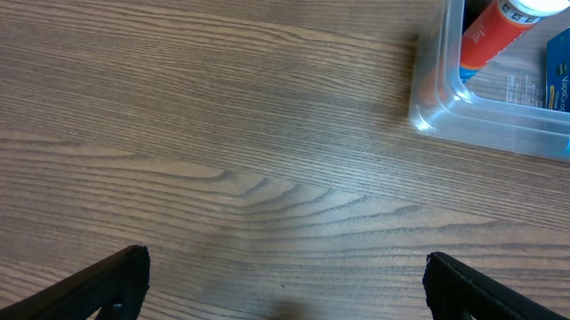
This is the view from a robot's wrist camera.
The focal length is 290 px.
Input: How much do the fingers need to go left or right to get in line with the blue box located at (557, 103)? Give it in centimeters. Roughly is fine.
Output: 24 centimeters to the right
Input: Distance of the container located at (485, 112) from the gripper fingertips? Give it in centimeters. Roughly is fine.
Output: 17 centimeters
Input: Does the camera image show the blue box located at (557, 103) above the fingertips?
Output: yes
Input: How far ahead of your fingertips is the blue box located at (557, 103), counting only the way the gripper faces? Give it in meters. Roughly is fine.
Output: 0.18 meters
